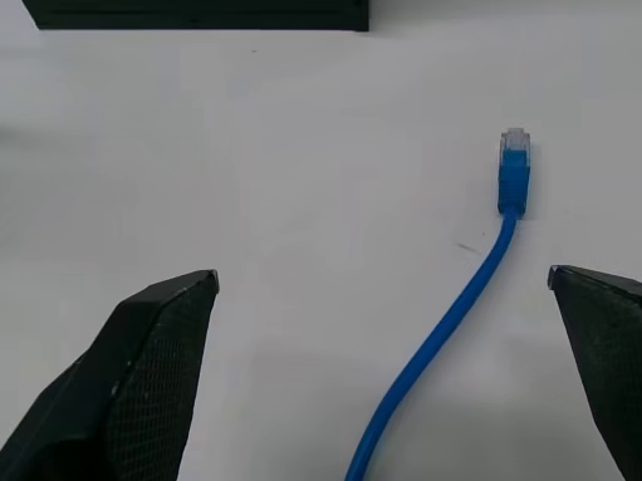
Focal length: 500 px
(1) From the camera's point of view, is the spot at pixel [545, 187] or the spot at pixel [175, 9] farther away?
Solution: The spot at pixel [175, 9]
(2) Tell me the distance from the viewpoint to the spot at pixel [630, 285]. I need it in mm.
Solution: Approximately 81 millimetres
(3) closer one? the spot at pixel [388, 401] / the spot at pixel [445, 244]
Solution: The spot at pixel [388, 401]
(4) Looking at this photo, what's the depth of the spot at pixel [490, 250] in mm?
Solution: Approximately 178 millimetres
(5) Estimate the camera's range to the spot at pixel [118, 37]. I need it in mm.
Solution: Approximately 287 millimetres
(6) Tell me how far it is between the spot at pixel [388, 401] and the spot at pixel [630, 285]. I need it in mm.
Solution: Approximately 77 millimetres
